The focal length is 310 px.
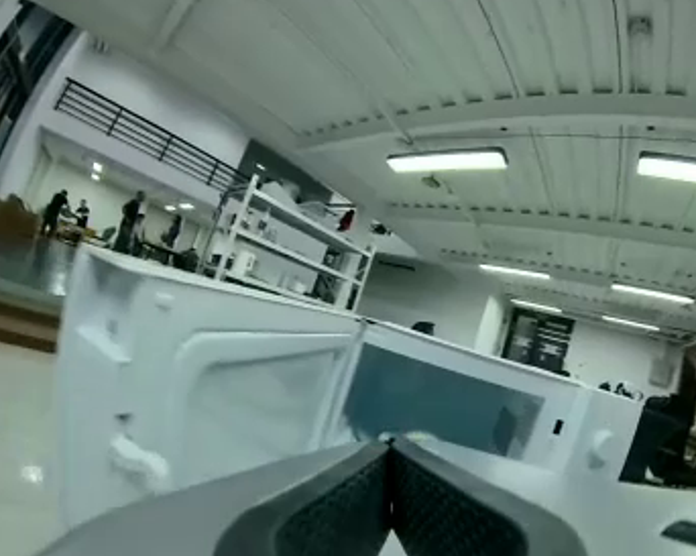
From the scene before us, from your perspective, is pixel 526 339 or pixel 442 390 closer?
pixel 442 390

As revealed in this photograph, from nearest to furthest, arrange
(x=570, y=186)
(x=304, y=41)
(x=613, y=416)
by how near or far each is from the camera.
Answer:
(x=613, y=416), (x=304, y=41), (x=570, y=186)

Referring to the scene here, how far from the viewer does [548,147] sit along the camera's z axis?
2265 mm

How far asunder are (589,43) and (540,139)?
3.404 ft

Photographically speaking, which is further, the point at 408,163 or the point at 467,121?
the point at 408,163

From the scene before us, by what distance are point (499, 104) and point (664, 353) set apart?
4431mm

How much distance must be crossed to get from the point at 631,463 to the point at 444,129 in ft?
9.570

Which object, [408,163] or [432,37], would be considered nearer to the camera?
[432,37]

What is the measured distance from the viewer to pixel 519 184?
300.7cm

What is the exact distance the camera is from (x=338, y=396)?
1.368ft

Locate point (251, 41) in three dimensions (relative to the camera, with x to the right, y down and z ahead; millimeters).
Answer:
(-885, -2056, 2311)

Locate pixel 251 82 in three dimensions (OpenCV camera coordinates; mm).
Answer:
(-1048, -2048, 2927)

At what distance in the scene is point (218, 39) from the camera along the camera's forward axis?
235.4 centimetres

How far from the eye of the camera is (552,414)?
0.354m

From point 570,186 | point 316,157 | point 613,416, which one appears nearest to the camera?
point 613,416

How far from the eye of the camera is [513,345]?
4.477 metres

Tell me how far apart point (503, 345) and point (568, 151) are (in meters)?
3.347

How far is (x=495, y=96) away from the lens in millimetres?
2021

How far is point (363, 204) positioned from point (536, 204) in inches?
94.00

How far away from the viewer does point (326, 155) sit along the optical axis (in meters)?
3.962

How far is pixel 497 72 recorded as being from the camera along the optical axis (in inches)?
70.50

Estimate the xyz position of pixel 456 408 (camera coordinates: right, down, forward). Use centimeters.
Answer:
(15.7, 19.2, 40.9)

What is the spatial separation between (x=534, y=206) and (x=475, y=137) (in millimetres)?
1387
